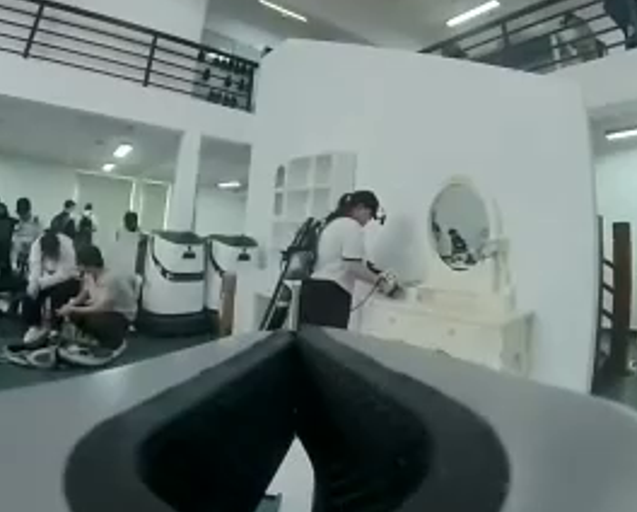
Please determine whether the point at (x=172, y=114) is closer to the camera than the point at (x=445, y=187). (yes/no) No.
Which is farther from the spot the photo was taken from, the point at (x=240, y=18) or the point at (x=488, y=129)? The point at (x=240, y=18).
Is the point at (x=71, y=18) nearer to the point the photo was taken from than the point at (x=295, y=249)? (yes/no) No.
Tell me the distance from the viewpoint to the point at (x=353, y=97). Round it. About 10 ft.
